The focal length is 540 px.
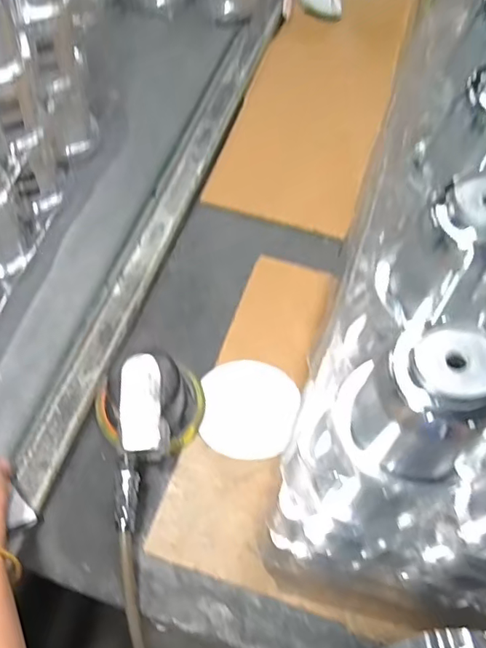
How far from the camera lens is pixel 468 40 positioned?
1.753ft

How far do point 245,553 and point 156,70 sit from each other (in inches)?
31.29

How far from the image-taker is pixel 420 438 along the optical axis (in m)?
0.307

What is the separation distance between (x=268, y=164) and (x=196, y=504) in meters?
0.500

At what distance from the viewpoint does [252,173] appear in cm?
84.7

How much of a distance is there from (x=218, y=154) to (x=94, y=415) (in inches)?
17.89

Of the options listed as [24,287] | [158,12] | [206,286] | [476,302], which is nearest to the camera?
[476,302]

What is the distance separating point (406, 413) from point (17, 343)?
1.532 feet

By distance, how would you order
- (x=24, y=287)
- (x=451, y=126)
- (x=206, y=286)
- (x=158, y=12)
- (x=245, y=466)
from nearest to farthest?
(x=451, y=126), (x=245, y=466), (x=24, y=287), (x=206, y=286), (x=158, y=12)

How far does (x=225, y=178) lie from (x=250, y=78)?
19.0 cm

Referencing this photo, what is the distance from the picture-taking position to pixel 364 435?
1.084 feet

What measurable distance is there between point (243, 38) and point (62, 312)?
1.922 ft

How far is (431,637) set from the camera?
10.87 inches

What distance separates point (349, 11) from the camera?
1.253m

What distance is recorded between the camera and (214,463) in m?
0.564

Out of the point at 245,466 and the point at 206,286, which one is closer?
the point at 245,466

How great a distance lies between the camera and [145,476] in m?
0.546

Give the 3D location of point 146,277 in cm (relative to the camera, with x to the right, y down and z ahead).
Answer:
(-12.3, -4.7, 69.9)

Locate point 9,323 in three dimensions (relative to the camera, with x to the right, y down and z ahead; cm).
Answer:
(-27.3, 0.4, 62.4)

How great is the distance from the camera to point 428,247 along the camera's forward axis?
14.70 inches

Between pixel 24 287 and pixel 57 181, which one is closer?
pixel 24 287

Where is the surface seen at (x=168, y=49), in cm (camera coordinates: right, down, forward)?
(-13.2, -41.0, 101.7)

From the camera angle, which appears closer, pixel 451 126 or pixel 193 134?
pixel 451 126
